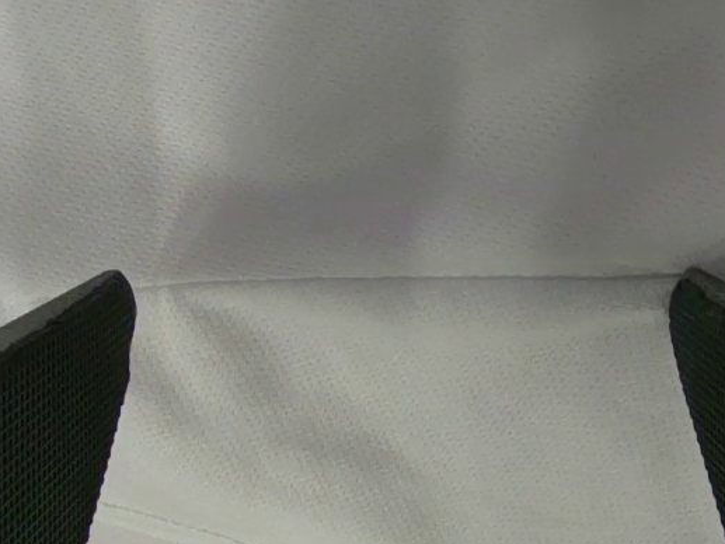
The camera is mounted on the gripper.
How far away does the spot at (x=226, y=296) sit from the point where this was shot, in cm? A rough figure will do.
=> Approximately 18 centimeters.
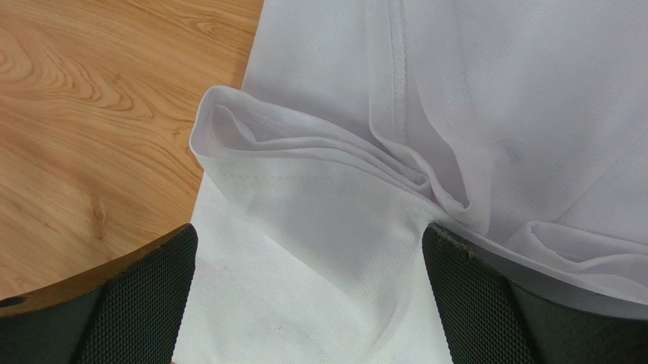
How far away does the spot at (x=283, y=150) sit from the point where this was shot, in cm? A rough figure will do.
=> Approximately 18 centimeters.
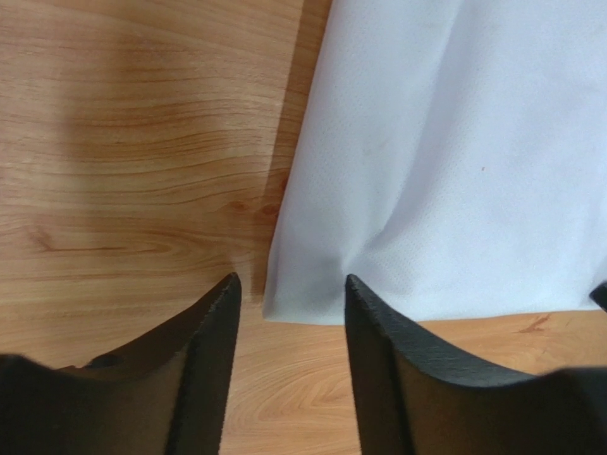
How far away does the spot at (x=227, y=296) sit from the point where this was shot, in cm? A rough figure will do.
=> Approximately 12 centimeters.
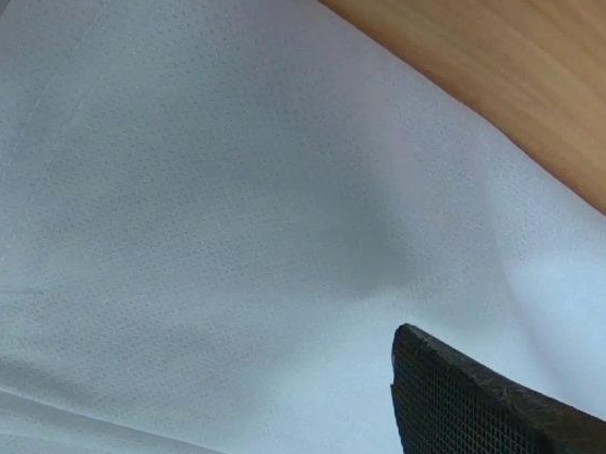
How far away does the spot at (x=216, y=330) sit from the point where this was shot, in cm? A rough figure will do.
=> Approximately 16 centimeters.
